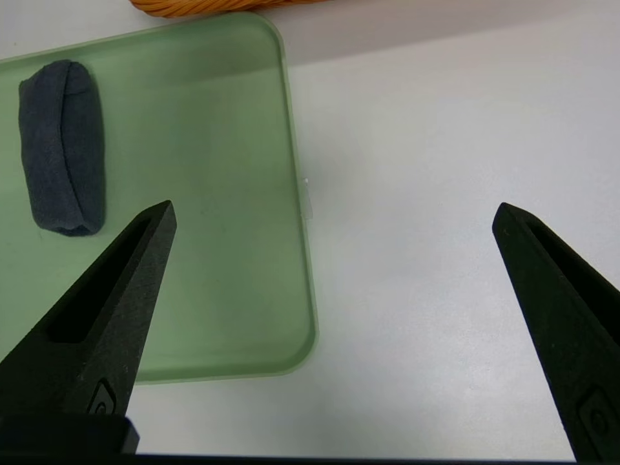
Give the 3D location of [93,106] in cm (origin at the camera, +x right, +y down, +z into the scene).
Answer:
(-16.8, -9.8, 31.9)

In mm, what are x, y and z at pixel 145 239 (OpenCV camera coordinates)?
(-38, 2, 96)

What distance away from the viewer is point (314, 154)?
1.034 ft

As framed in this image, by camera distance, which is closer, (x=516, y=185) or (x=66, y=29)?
(x=516, y=185)

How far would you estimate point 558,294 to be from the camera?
0.272 feet

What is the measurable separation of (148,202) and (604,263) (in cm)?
33.5

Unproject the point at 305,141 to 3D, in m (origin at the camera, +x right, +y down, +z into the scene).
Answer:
(-0.003, -0.068, 0.316)

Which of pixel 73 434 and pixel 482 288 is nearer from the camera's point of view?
pixel 73 434

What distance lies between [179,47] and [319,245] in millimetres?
190

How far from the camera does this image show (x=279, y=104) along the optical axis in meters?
0.318

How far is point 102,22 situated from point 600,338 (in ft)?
1.280

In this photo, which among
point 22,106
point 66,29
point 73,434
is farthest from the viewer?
point 66,29

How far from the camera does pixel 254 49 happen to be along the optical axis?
1.049ft

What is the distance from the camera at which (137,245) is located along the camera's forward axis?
0.310 feet

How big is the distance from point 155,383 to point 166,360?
2.0 cm

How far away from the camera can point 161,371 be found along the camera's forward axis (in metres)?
0.326

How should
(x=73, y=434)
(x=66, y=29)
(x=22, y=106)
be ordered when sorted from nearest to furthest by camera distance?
(x=73, y=434) < (x=22, y=106) < (x=66, y=29)

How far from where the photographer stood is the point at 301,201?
0.313m

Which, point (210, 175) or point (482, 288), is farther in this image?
point (210, 175)

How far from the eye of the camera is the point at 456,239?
303 millimetres

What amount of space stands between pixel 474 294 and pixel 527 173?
0.093 m

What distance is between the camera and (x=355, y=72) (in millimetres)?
313

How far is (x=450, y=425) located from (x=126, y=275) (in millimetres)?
289
